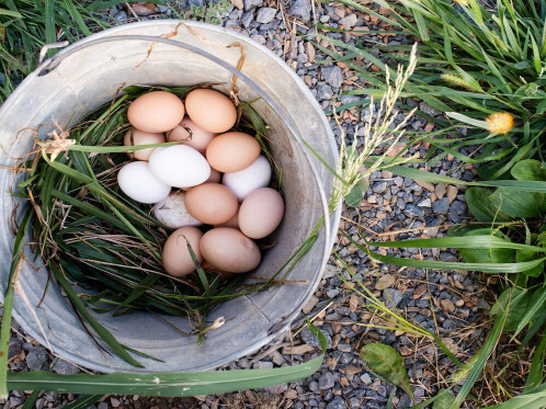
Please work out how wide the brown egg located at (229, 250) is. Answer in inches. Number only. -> 1.5
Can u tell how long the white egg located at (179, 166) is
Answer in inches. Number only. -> 2.2
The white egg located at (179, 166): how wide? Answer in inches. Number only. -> 1.4
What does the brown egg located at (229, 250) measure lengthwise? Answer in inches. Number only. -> 2.2
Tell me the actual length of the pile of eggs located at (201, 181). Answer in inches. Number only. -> 7.1
